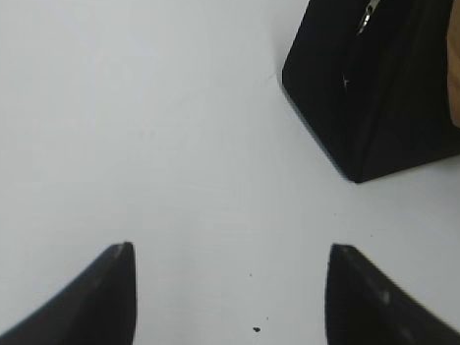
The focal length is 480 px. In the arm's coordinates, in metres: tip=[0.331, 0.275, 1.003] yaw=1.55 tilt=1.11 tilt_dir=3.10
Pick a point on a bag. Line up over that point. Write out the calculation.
Bag: pixel (397, 57)
Going straight down, the gripper lands: below the picture
Offset right in the picture ≈ 0.129 m
Offset up in the picture ≈ 0.232 m
Picture right, in the arm's axes = (cos(yaw), sin(yaw)) = (cos(1.55), sin(1.55)) = (0.021, 1.000)
Picture up, in the arm's axes = (-sin(yaw), cos(yaw)) = (-1.000, 0.021)
Move = offset right × picture right + offset up × picture up = 0.129 × (0.021, 1.000) + 0.232 × (-1.000, 0.021) = (-0.229, 0.134) m
Target = tip + move = (0.331, 0.275) + (-0.229, 0.134) = (0.102, 0.409) m
Distance to move = √((-0.229)² + 0.134²) = 0.265 m
Lined up already (within 0.02 m)? 0.265 ≥ 0.02, so no
